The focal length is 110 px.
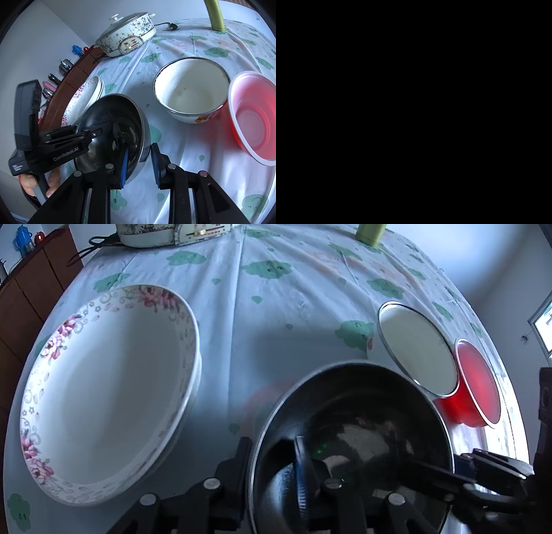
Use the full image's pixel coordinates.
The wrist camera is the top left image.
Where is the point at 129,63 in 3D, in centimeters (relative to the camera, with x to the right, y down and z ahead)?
(-3.1, -17.9, 31.2)

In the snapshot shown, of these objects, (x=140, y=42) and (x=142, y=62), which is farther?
(x=140, y=42)

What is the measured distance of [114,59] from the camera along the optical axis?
1.332 feet

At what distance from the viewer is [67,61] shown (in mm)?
1453

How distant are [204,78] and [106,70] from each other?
1.192ft

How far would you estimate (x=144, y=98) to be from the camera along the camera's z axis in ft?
0.671

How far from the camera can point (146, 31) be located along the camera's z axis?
31.3 cm

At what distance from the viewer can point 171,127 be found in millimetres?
151

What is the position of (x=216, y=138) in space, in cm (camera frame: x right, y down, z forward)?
(10.2, 2.5, 11.1)

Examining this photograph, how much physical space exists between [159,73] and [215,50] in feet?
0.637

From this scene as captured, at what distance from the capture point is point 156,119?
0.169m

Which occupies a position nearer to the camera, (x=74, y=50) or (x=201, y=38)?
(x=201, y=38)

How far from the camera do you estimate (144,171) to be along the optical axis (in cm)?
13.8

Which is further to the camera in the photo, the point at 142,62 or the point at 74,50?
the point at 74,50

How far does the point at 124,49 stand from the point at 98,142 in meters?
0.360

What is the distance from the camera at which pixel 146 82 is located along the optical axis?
226mm

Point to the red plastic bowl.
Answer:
(254, 117)

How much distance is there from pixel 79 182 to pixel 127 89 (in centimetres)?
22.4
